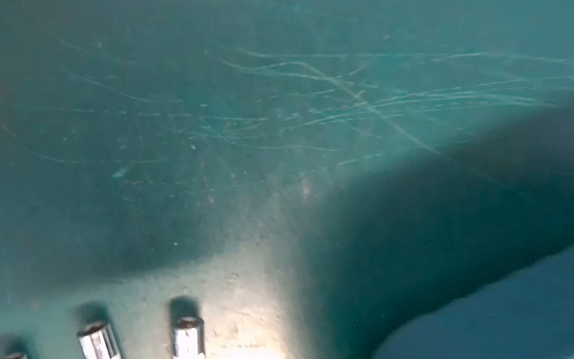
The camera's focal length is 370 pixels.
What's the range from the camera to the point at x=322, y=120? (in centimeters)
about 14.4 centimeters

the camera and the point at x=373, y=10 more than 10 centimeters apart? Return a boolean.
true

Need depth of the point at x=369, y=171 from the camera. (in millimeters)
about 152 millimeters

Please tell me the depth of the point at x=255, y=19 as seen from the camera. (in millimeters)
about 133 millimeters

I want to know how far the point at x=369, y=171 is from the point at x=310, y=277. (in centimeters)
about 4.7 centimeters

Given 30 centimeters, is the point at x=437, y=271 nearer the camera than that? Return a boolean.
true

